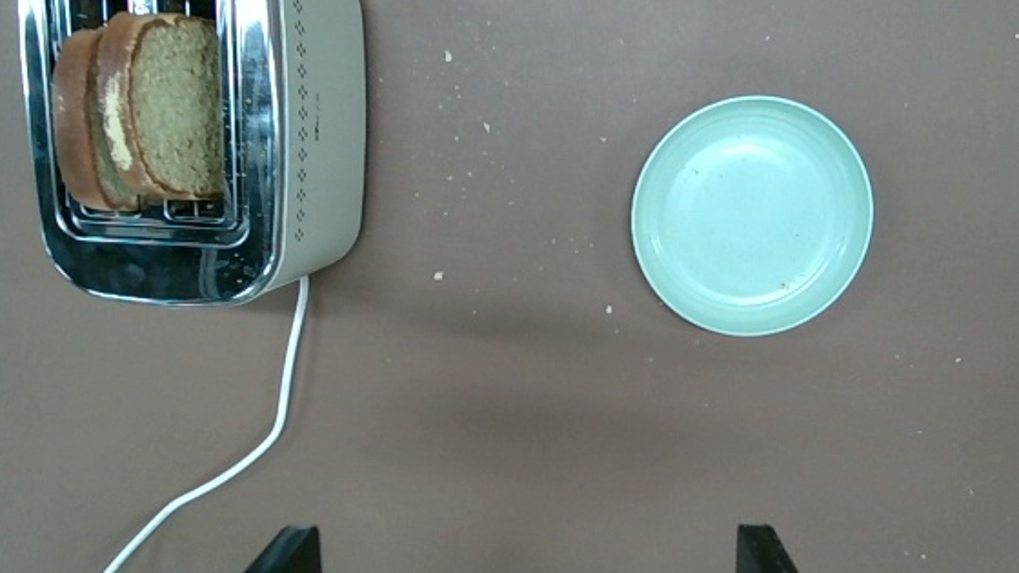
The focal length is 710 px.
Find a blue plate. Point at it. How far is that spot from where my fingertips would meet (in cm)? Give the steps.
Where the fingertips would meet: at (531, 540), depth ≈ 16.4 cm
Blue plate: at (754, 193), depth ≈ 59.0 cm
Forward = object depth - fingertip depth = 59.0 - 16.4 = 42.6 cm
Right of the fingertips ≈ 16.0 cm
Down from the fingertips ≈ -12.9 cm
Total distance = √(forward² + right² + down²) = √(42.6² + 16.0² + (-12.9)²) = 47.3 cm
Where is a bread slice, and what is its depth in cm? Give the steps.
Location: (90, 175)
Edge pixels: (66, 41), (104, 209)
Apparent span = √((104 - 66)² + (209 - 41)²) = 172 px
Real span ≈ 9.1 cm
Distance from the camera = focal length × real span / apparent span = 710 × 9.1 / 172 = 37.6 cm
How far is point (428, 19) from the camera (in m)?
0.58
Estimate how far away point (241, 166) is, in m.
0.42
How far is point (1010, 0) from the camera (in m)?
0.56
